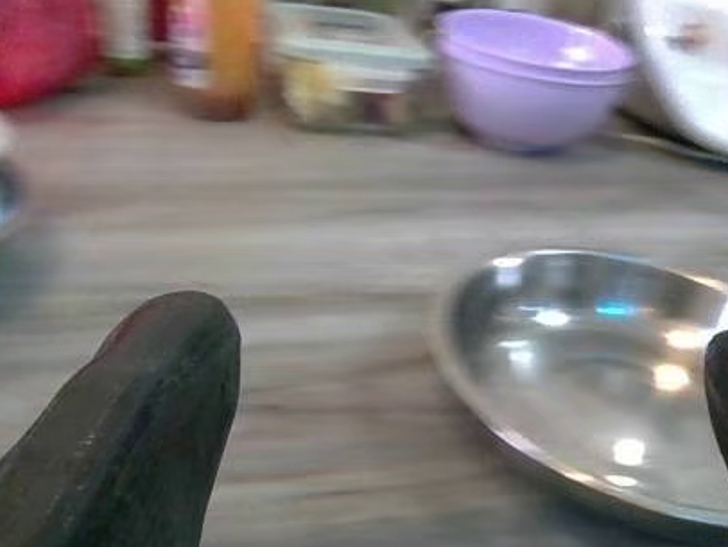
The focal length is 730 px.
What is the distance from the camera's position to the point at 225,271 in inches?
13.04

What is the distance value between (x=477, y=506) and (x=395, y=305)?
115 millimetres

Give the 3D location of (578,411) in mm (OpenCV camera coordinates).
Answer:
(79, 51, 260)

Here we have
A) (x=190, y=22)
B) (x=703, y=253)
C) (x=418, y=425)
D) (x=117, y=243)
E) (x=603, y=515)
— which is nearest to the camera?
(x=603, y=515)

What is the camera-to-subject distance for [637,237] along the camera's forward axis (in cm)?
41.9

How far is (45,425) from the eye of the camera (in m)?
0.069

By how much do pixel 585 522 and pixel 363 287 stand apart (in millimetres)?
150

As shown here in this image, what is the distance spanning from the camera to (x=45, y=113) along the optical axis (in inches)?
18.73

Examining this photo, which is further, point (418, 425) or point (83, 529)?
point (418, 425)

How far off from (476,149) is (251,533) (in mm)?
375

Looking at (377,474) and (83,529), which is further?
(377,474)

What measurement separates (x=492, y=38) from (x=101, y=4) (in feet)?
0.946

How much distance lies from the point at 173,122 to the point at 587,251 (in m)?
0.304

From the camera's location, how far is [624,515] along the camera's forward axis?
0.195 m

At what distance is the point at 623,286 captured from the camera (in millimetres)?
299

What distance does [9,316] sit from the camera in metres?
0.282

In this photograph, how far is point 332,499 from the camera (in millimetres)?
217

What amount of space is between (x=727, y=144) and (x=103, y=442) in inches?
22.24

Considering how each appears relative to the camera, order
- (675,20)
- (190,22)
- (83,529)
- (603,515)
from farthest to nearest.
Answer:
(675,20) > (190,22) > (603,515) > (83,529)

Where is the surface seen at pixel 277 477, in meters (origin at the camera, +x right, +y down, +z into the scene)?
(-0.026, 0.062, 0.222)

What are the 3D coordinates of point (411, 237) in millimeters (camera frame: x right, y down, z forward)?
(26, -19, 384)

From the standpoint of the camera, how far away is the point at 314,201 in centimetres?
41.1
